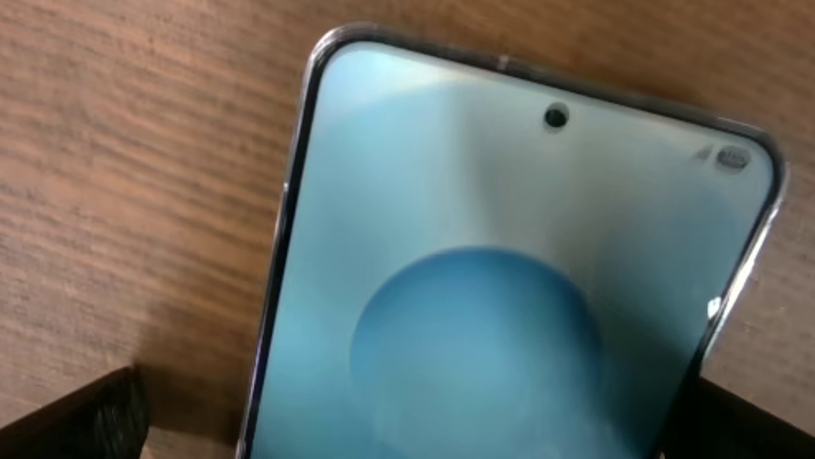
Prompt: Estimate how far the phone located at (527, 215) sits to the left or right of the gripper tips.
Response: Right 18 millimetres

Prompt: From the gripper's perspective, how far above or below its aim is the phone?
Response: Up 36 millimetres

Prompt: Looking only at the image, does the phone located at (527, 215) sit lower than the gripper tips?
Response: No

